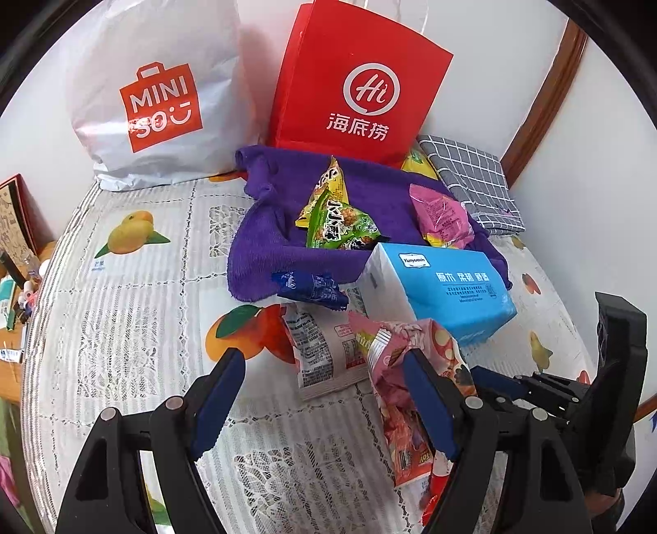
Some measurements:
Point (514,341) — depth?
25.9cm.

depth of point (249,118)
26.1cm.

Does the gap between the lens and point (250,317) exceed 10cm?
Yes.

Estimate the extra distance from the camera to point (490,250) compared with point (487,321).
12.9cm.

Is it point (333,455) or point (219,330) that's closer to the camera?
Point (333,455).

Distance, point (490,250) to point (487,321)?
18.7cm.

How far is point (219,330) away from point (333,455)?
12.1cm.

